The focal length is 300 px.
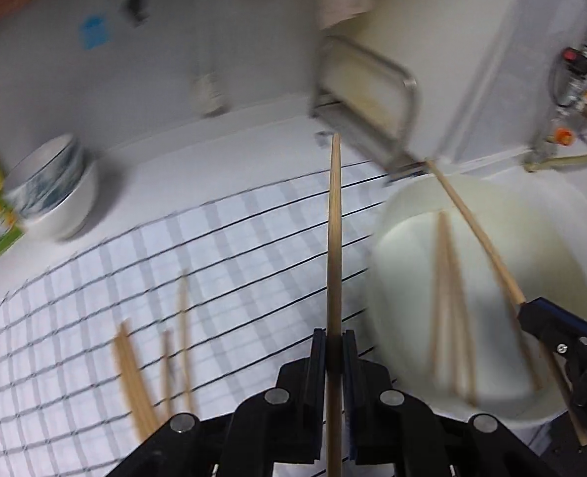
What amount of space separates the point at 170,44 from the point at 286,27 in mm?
177

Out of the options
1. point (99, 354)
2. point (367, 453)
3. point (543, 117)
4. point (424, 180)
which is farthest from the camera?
point (543, 117)

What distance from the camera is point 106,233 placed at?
1.159 ft

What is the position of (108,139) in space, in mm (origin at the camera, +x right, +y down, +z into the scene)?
(-288, -155, 387)

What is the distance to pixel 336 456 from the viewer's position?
0.330ft

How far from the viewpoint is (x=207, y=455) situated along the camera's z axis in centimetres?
6.4

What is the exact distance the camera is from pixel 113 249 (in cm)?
31.5

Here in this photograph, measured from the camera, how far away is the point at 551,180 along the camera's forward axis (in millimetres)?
470

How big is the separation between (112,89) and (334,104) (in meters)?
0.386

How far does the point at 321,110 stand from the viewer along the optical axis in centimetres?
51.4

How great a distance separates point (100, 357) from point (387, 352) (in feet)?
0.945

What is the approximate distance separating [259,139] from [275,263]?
24.6cm

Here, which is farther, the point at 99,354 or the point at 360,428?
the point at 99,354

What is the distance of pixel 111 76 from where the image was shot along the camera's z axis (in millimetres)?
319

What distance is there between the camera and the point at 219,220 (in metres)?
0.345

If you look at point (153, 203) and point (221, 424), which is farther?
point (153, 203)

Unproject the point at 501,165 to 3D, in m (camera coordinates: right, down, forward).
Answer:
(0.387, -0.148, 0.462)

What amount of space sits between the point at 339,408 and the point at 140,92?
1.485 ft

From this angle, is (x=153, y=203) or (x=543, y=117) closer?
(x=153, y=203)

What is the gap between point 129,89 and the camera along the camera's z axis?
0.350 metres

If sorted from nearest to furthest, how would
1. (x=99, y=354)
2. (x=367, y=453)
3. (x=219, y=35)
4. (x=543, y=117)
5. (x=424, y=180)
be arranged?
(x=367, y=453), (x=99, y=354), (x=424, y=180), (x=219, y=35), (x=543, y=117)

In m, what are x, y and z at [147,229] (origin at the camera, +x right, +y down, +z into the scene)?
(-0.172, -0.013, 0.326)

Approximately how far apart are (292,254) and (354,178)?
12.9 centimetres
